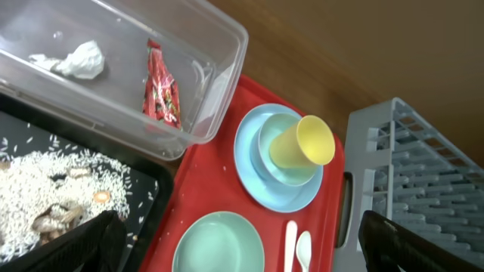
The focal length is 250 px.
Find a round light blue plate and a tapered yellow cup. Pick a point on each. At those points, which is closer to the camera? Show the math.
Round light blue plate: pixel (284, 199), depth ≈ 41.6 cm
Tapered yellow cup: pixel (301, 148), depth ≈ 34.0 cm
Comparison: 34.0 < 41.6
Closer: tapered yellow cup
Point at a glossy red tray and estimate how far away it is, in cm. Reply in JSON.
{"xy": [209, 192], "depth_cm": 36.0}
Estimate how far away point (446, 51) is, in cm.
50.5
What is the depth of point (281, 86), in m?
0.497
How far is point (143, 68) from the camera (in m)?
0.361
